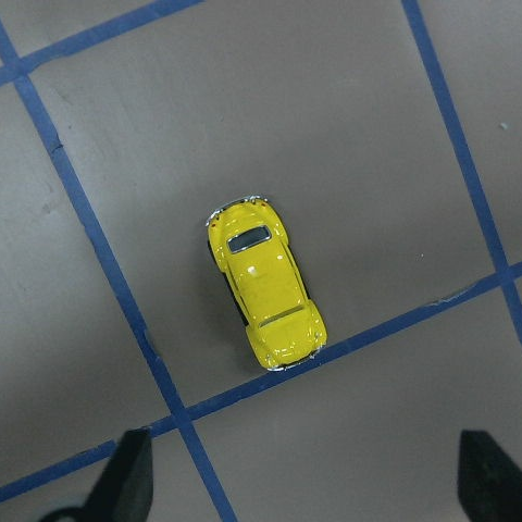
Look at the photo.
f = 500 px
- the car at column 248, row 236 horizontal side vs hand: left
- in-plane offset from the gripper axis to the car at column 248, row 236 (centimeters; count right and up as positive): (-2.1, 5.7)
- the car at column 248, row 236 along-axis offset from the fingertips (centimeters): 14.4
